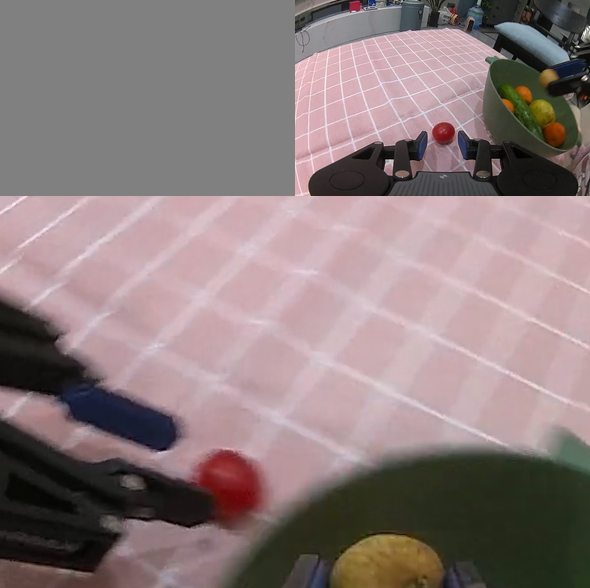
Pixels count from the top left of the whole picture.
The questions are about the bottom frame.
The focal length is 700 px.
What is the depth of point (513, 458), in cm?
24.4
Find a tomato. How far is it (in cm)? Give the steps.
Position in the image: (230, 481)
Endpoints: (215, 451), (249, 517)
Size in the image = √((249 − 215)² + (517 − 451)²) = 74 px
True size ≈ 3.2 cm
Depth = focal length × true size / size in the image = 700 × 3.2 / 74 = 30.3 cm
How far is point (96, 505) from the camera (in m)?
0.20
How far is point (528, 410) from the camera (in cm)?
36.4
